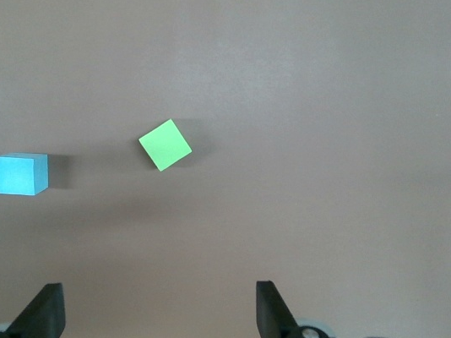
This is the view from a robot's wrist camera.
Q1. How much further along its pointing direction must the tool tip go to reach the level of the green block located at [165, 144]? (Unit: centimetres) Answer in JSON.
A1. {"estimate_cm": 34}

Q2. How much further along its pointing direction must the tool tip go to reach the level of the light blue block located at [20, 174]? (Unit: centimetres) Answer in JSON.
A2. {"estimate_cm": 35}

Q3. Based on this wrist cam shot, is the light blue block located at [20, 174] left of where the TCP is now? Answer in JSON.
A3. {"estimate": true}

